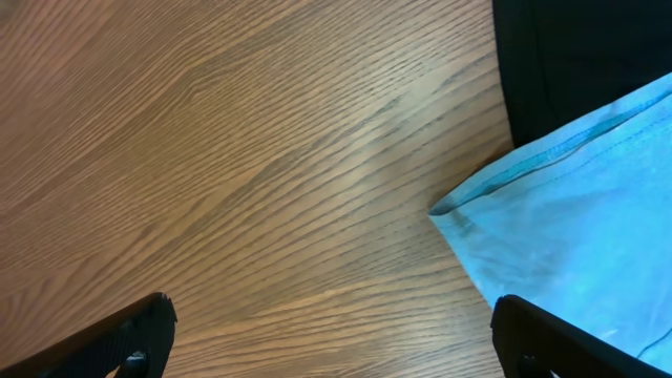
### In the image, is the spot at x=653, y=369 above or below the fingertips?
below

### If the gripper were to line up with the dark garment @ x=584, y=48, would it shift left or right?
right

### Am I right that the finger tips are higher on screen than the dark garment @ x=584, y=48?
no

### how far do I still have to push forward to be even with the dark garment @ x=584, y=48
146 millimeters

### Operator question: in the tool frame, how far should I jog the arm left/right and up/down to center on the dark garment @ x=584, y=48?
right 149 millimeters / up 63 millimeters

